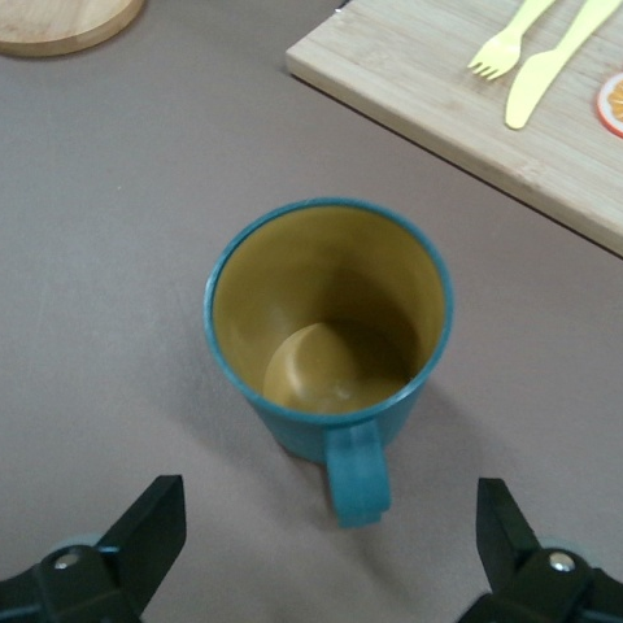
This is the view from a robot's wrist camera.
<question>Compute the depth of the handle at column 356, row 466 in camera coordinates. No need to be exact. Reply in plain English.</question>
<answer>Looks like 152 millimetres.</answer>
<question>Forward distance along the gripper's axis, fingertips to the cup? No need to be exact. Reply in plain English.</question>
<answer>The cup is 95 millimetres ahead.</answer>
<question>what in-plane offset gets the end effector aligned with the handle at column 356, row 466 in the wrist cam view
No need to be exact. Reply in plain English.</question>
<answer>The offset is 9 millimetres right and 18 millimetres up.</answer>
